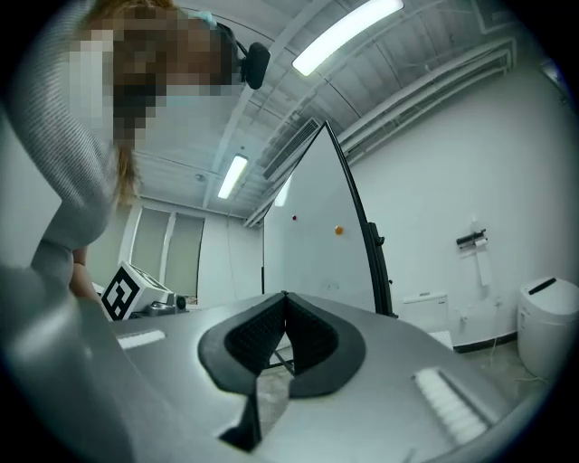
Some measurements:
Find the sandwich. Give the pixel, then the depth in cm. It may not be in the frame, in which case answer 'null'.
null
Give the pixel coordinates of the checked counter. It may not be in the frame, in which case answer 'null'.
null
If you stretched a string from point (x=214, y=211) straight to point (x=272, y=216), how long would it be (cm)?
Roughly 247cm
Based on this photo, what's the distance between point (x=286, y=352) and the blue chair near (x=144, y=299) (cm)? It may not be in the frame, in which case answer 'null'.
null
